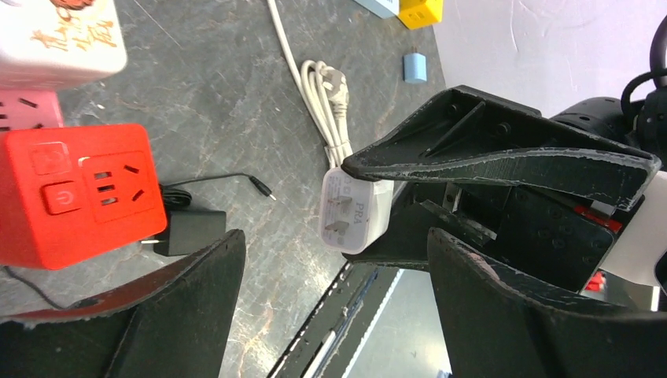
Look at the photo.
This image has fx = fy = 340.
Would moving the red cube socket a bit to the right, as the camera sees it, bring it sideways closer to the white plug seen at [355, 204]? Yes
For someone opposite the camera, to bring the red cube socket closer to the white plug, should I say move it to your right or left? Left
